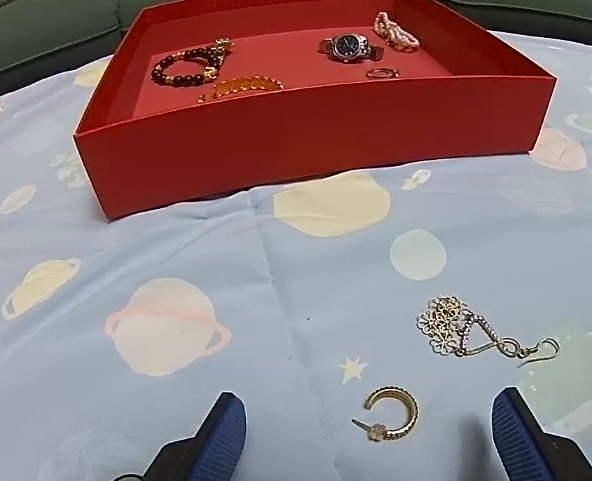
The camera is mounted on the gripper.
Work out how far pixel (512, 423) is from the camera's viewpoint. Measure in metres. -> Somewhere near 0.094 metres.
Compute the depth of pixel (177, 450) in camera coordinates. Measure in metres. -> Pixel (177, 450) sits about 0.092 metres away.
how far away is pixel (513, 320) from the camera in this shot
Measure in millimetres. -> Somewhere near 150 millimetres.
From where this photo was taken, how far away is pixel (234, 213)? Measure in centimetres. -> The depth is 20.1 centimetres.
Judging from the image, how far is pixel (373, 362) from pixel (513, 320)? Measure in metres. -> I'd say 0.058 metres.
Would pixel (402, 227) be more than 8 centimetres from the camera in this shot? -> Yes
